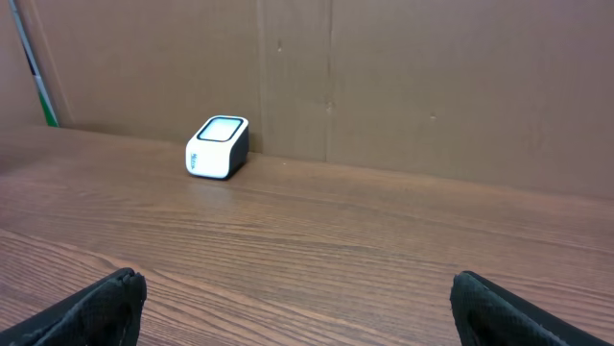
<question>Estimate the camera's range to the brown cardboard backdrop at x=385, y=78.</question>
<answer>Approx. 55.9 centimeters</answer>
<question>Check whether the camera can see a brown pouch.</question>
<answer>No</answer>
